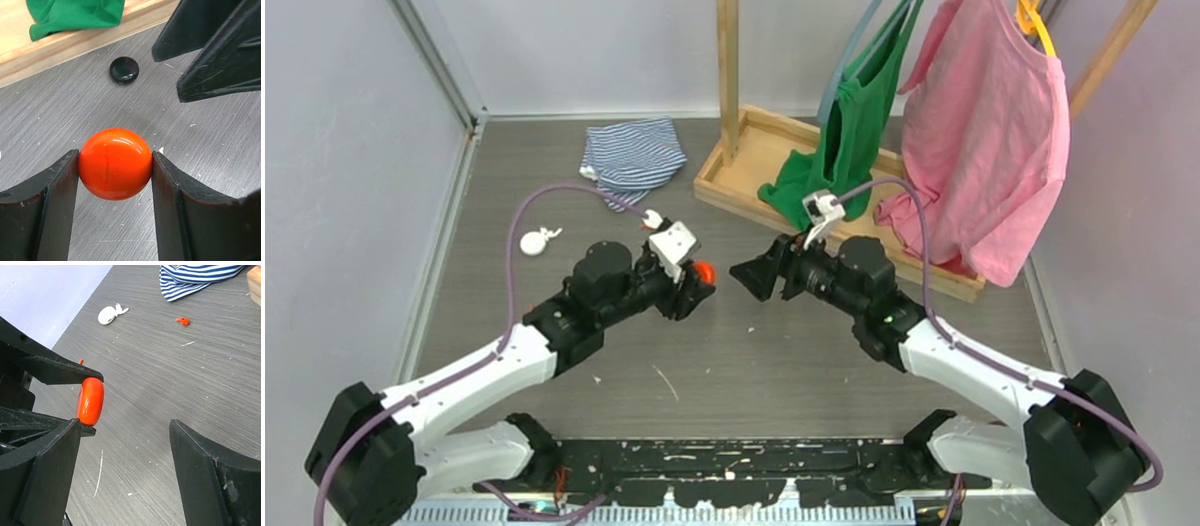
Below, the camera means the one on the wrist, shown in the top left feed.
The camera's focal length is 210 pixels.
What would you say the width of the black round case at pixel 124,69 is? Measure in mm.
roughly 48 mm

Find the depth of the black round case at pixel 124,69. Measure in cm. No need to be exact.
The black round case at pixel 124,69 sits about 34 cm away.

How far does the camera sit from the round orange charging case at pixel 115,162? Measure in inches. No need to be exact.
Around 5 in.

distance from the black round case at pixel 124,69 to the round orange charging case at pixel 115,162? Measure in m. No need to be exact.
It's about 0.24 m.

